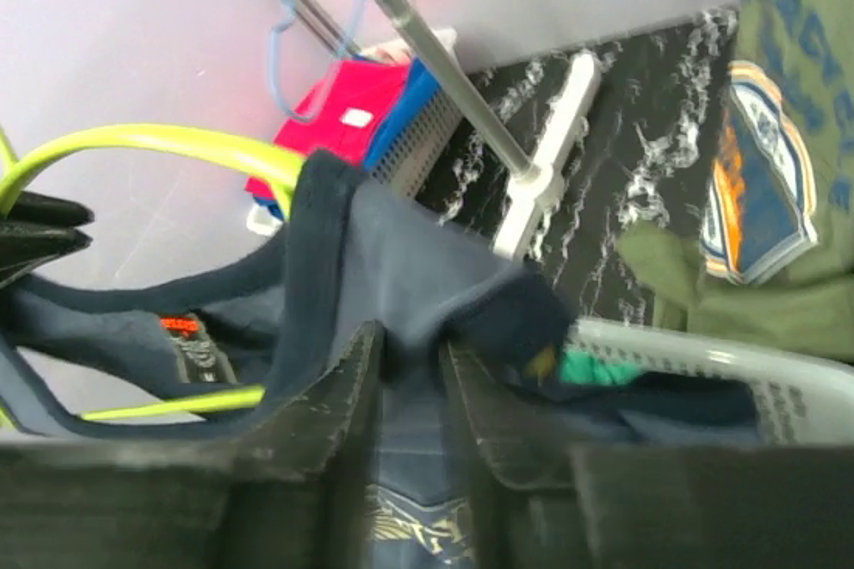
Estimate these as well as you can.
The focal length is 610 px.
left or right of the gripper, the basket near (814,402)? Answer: Right
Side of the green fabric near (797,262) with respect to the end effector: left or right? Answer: Right
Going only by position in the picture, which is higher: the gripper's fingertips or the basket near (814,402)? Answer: The gripper's fingertips
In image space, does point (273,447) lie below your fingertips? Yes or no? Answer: Yes
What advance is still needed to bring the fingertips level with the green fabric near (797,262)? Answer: 14.6 cm
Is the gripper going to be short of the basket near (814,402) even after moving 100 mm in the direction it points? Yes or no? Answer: No
